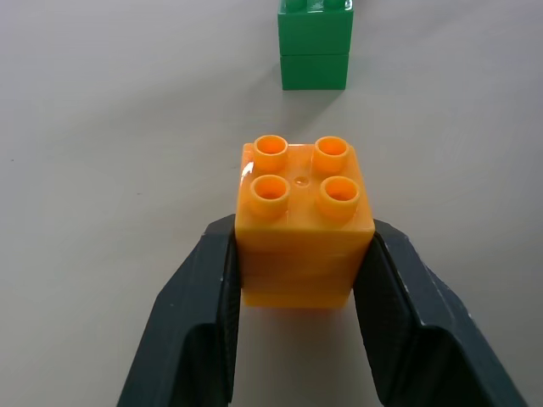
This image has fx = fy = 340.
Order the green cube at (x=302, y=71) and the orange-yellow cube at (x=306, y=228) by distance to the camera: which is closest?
orange-yellow cube
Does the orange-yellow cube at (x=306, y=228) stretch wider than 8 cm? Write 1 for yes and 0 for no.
0
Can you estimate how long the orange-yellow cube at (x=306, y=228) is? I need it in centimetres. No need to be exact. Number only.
5
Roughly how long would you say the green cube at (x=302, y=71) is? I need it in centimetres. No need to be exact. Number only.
3
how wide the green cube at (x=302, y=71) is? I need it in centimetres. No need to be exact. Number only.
2
